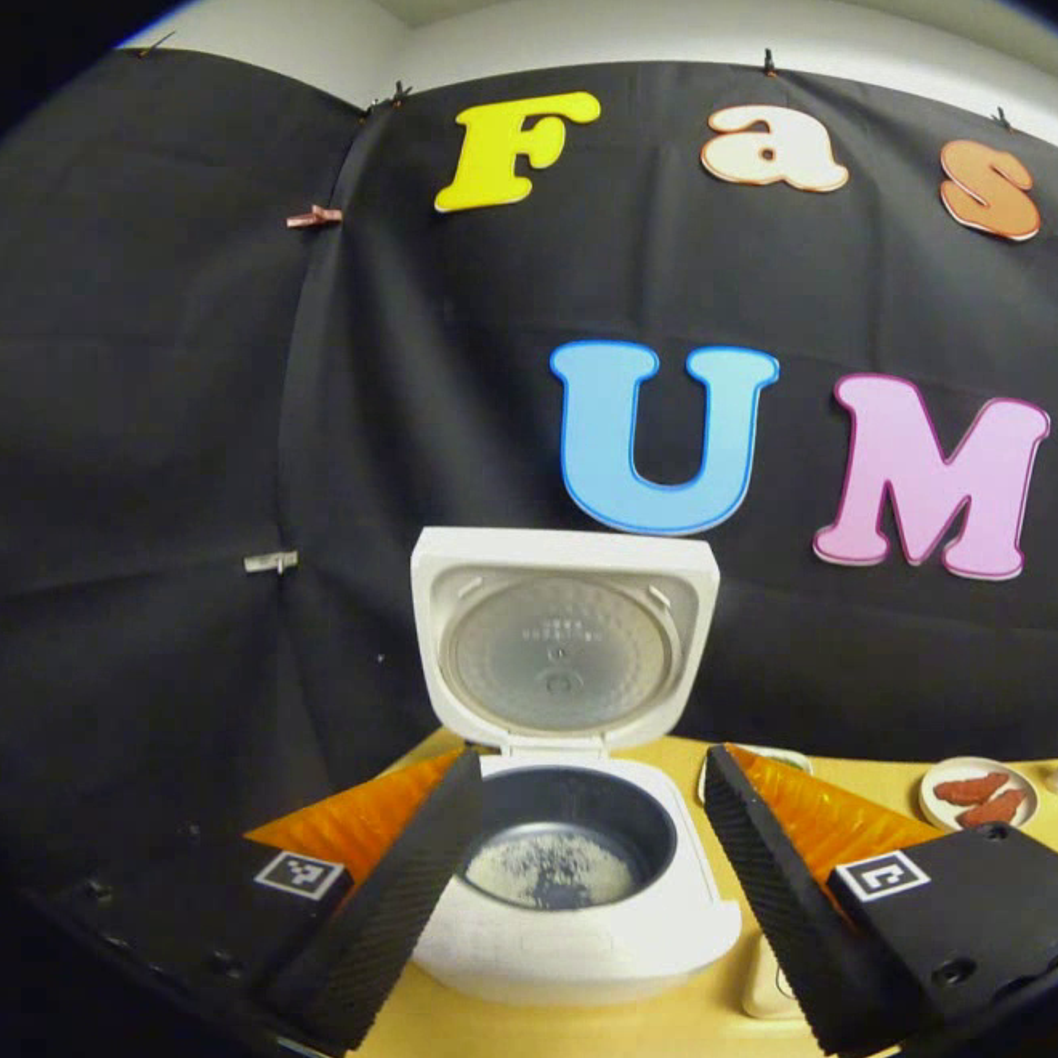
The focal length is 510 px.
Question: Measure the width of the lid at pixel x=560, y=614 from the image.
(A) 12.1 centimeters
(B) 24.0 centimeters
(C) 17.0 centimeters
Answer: B

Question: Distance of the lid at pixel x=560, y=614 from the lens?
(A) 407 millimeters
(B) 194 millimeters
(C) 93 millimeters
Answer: A

